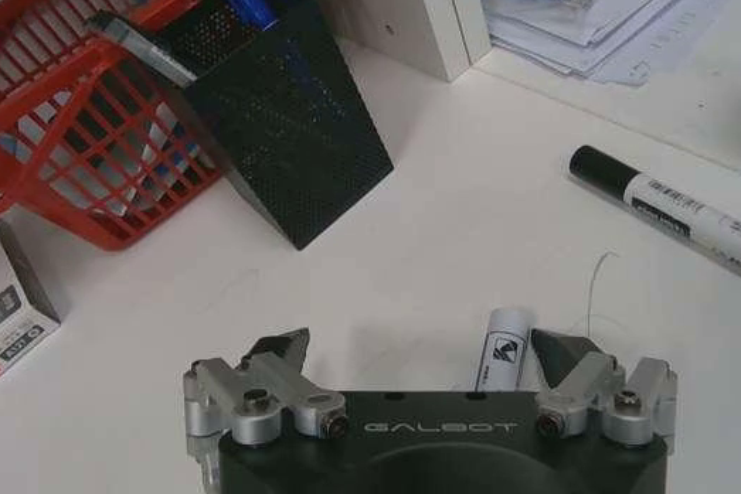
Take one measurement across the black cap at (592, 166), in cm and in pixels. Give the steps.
Actual size ≈ 2.9 cm
Opposite edges: (572, 156), (627, 185)
Apparent size = √((627 − 572)² + (185 − 156)²) = 62 px
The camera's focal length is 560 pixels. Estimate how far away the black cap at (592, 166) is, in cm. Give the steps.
Depth = focal length × actual size ÷ apparent size = 560 × 2.9 ÷ 62 = 26.2 cm
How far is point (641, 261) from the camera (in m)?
0.23
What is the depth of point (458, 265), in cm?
25.7
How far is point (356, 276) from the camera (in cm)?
27.3
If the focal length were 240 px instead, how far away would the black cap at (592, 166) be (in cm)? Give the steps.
Depth = focal length × actual size ÷ apparent size = 240 × 2.9 ÷ 62 = 11.2 cm
